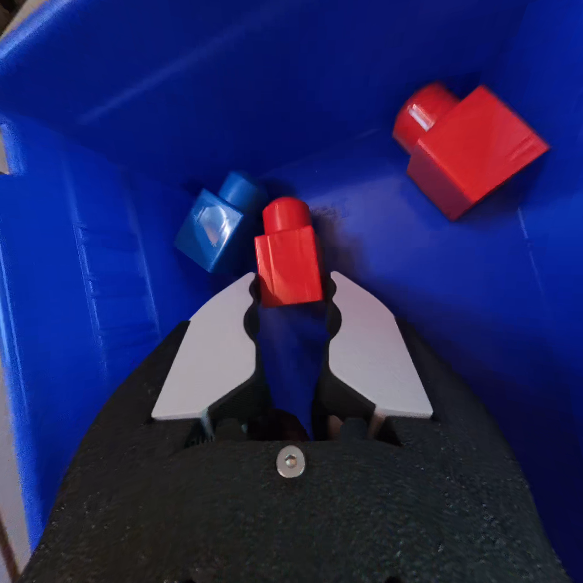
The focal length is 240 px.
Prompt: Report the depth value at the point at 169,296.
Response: 13.8 cm

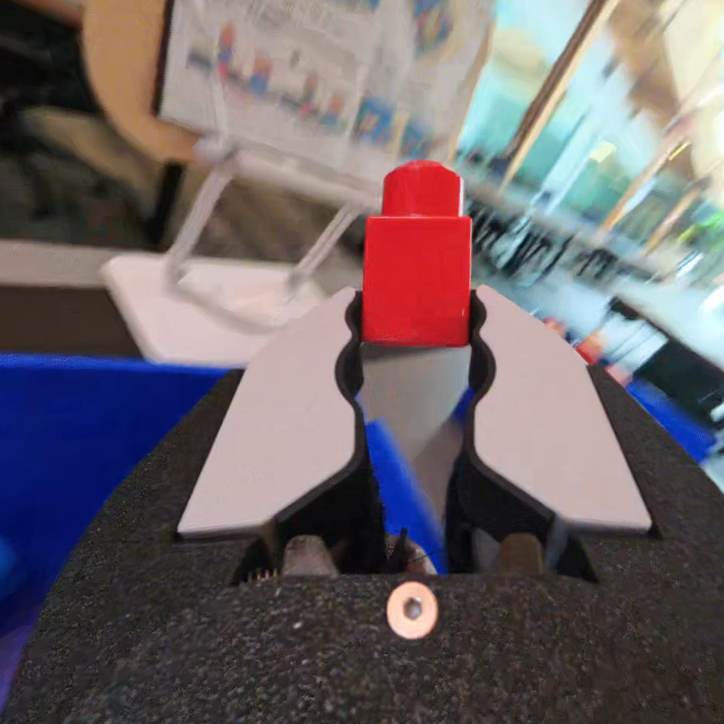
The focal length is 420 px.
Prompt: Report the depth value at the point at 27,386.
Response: 17.7 cm

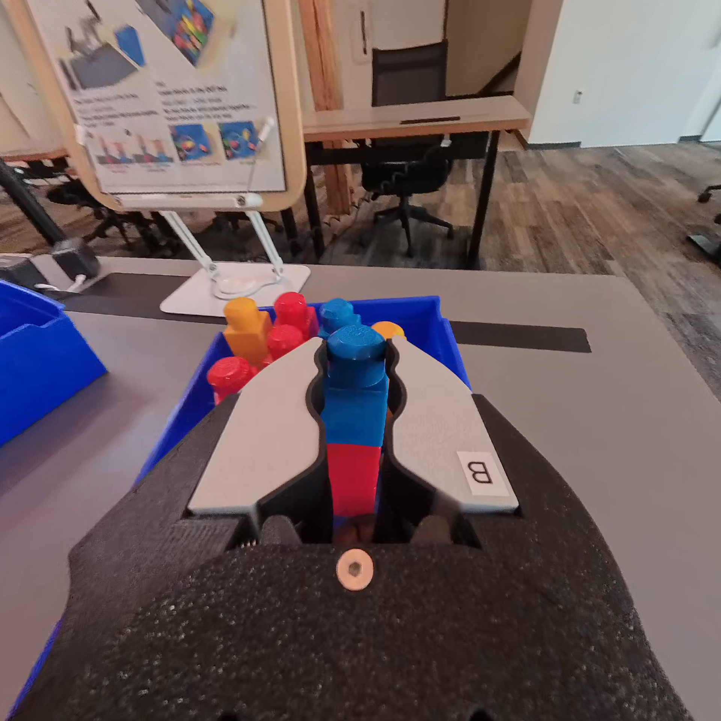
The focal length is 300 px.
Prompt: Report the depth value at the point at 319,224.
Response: 200.1 cm

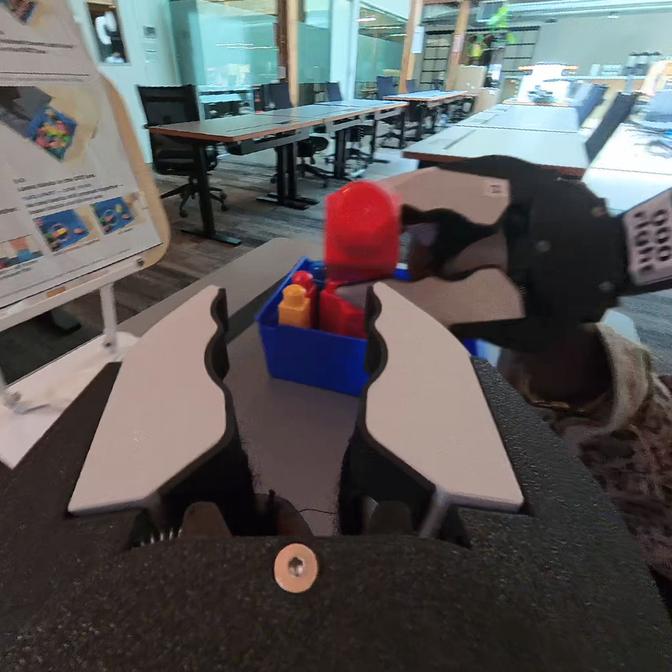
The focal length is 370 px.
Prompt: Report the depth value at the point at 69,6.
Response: 34.0 cm

